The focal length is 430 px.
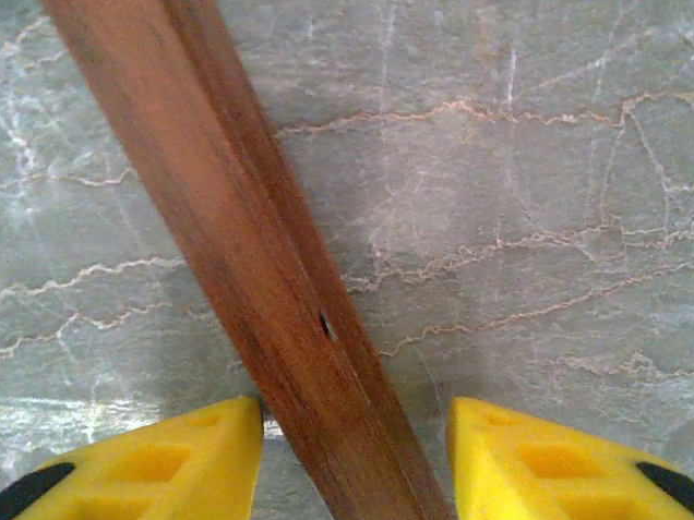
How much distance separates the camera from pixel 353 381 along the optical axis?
0.079 metres

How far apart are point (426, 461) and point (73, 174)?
95 mm

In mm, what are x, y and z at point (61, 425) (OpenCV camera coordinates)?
(-60, 35, 89)

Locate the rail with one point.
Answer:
[271,282]

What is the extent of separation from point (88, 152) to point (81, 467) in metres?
0.053

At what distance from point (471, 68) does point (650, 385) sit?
87mm

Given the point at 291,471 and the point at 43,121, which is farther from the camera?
the point at 291,471

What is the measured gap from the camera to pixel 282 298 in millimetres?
73

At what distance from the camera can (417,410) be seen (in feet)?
0.318

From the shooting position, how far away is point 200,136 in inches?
2.64

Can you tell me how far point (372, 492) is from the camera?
8.7cm

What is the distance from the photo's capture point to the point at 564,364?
98 mm

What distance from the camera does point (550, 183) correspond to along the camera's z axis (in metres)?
0.087

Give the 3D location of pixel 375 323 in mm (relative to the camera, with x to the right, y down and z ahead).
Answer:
(6, 13, 91)

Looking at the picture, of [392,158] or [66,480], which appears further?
[392,158]

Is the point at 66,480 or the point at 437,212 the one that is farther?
the point at 437,212

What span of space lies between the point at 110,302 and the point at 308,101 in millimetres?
55

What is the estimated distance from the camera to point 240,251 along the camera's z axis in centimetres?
7.1
